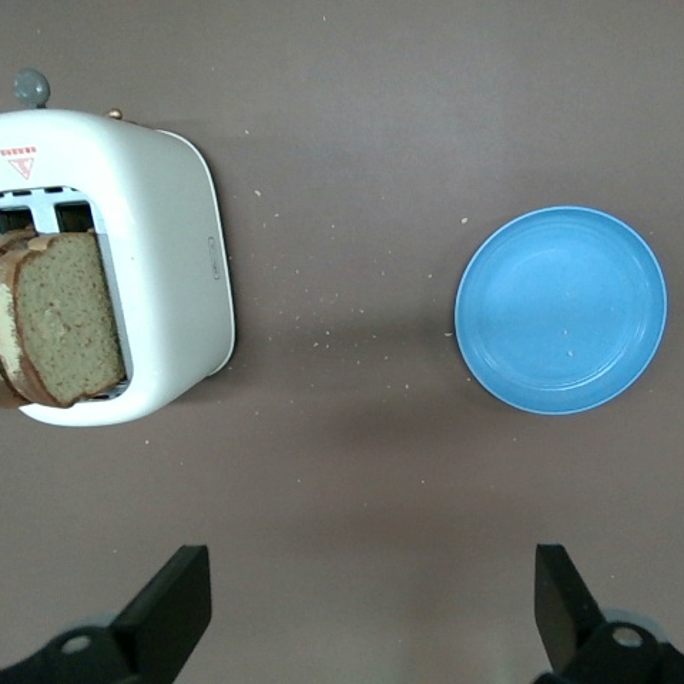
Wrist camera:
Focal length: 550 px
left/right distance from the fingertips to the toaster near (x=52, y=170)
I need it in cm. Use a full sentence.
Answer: The left-right offset of the toaster near (x=52, y=170) with respect to the end effector is 22.7 cm to the left.
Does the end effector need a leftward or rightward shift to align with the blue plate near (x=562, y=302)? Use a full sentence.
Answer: To reach the blue plate near (x=562, y=302), the hand has to go right.
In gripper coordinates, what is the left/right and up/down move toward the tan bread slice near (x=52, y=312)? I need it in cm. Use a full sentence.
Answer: The in-plane displacement from the gripper axis to the tan bread slice near (x=52, y=312) amounts to 21.2 cm to the left and 6.8 cm up.
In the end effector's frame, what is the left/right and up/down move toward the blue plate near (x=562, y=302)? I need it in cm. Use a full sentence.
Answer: To line the gripper up with the blue plate near (x=562, y=302) in its own frame, it should move 15.7 cm to the right and 7.3 cm up.
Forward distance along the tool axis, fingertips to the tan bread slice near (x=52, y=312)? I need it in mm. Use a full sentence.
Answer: Depth-wise, along the approach, the tan bread slice near (x=52, y=312) lies in front of the fingers by 182 mm.
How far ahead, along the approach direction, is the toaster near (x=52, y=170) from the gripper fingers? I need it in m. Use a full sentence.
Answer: In the pointing direction, the distance still to close between the jaws and the toaster near (x=52, y=170) is 0.213 m.
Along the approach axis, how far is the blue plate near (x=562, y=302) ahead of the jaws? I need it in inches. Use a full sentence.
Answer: Counting only the direction the gripper points, the blue plate near (x=562, y=302) is ahead of the jaw tips by 14.9 in.
